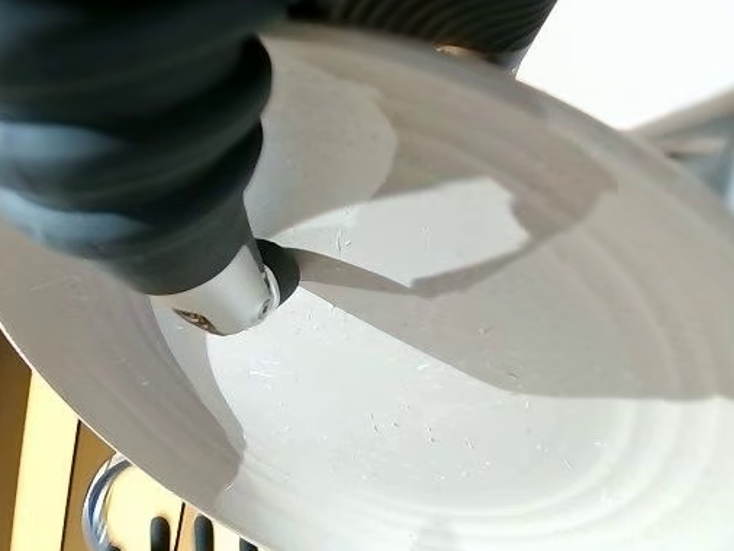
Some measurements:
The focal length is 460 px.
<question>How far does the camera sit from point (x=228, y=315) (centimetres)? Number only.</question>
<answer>9.3</answer>
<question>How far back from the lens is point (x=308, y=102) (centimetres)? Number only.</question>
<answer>6.9</answer>
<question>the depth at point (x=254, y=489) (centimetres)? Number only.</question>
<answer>18.5</answer>
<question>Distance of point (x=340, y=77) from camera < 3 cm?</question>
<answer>No</answer>
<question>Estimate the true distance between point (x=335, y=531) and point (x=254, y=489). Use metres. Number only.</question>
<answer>0.039</answer>
